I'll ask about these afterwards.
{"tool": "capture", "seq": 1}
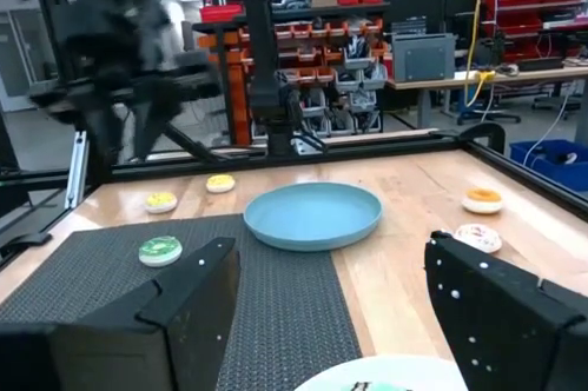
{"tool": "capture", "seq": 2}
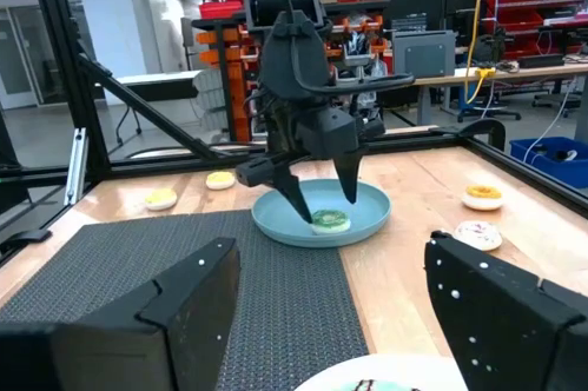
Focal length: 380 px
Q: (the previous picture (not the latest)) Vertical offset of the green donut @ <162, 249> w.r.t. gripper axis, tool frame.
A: 174 mm down.
